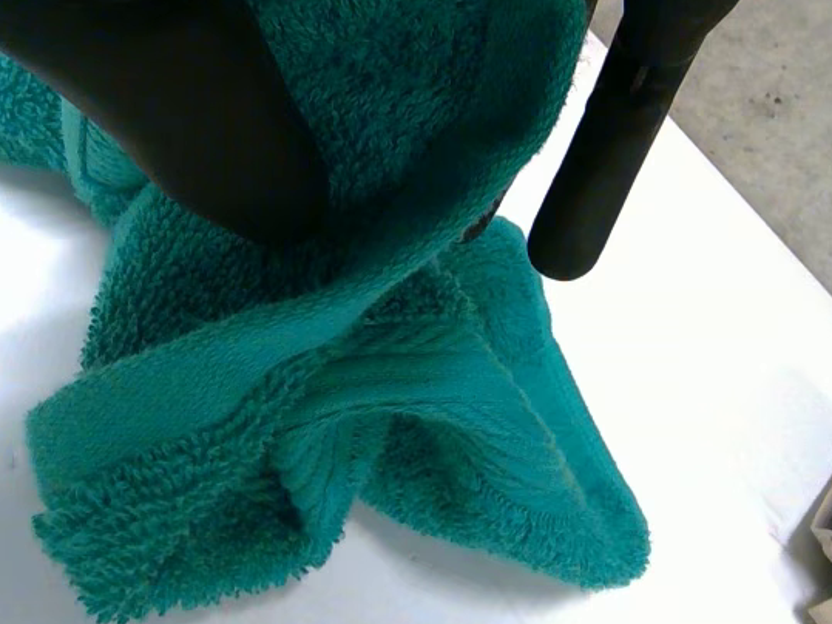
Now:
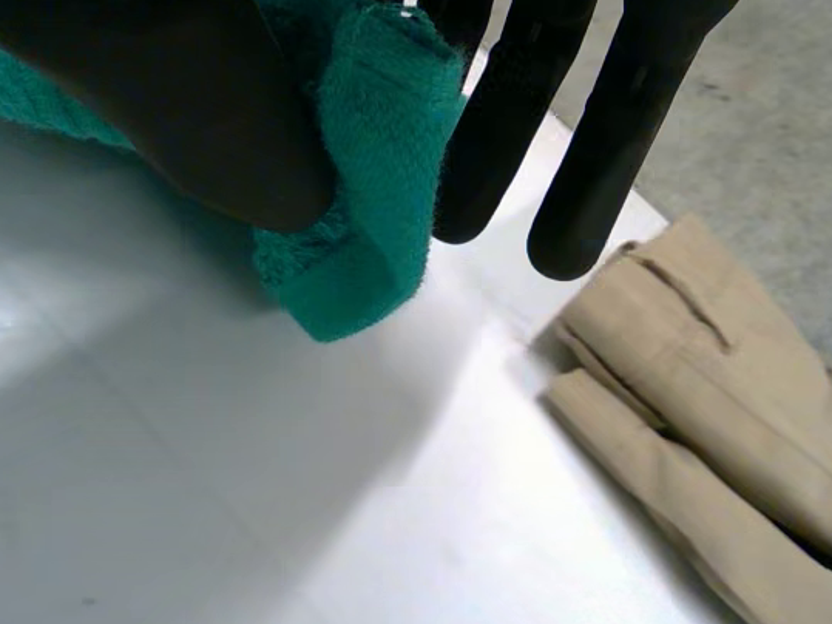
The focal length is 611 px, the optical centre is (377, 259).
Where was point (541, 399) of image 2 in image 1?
[803, 616]
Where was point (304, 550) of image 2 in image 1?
out of view
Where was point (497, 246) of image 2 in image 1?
[753, 429]
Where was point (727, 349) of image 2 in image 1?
out of view
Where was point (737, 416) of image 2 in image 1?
out of view
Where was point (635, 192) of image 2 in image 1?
out of view
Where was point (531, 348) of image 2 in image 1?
[788, 550]
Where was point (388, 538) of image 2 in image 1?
out of view
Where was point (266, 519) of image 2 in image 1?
out of view
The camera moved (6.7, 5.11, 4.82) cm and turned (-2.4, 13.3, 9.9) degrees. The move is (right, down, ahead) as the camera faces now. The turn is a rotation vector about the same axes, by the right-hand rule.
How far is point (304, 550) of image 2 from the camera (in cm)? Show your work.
Same point in image 1: out of view, so can't triangulate
Depth by eye: about 14.3 cm
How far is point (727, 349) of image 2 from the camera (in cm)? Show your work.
Same point in image 1: out of view, so can't triangulate
Depth by eye: about 22.9 cm
